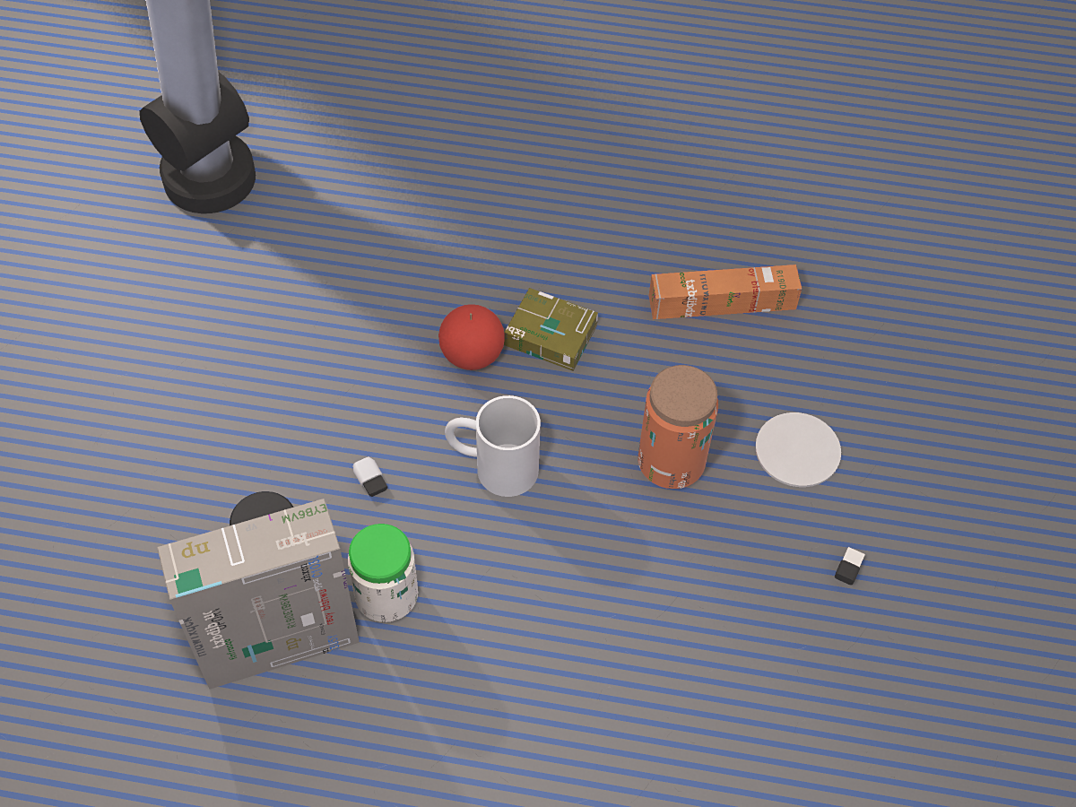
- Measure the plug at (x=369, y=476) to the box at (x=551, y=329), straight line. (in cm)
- roughly 28 centimetres
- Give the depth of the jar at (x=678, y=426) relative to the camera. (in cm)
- roughly 154 centimetres
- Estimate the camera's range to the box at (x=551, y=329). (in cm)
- roughly 173 centimetres
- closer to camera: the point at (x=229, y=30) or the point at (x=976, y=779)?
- the point at (x=976, y=779)
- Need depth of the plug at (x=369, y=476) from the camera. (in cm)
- roughly 164 centimetres
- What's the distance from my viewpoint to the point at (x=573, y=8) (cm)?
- roughly 207 centimetres
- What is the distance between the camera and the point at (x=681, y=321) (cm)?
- roughly 178 centimetres
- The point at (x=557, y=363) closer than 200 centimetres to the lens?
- yes
